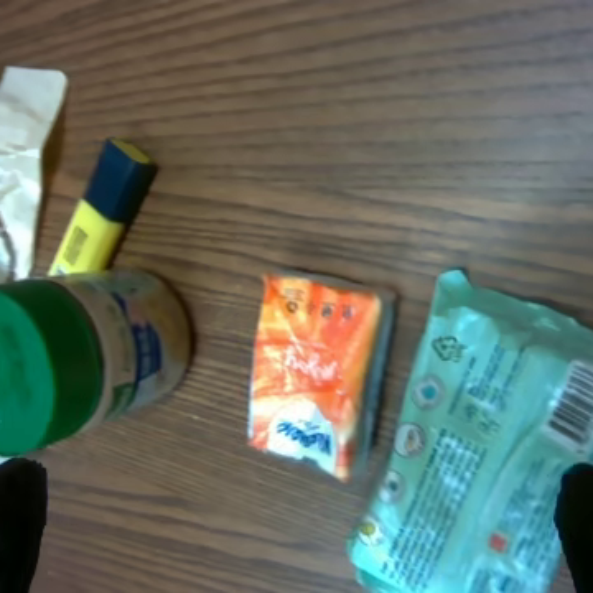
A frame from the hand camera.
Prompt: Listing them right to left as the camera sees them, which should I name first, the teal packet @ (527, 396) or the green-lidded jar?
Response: The teal packet

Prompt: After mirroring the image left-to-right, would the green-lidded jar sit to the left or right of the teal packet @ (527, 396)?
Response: Right

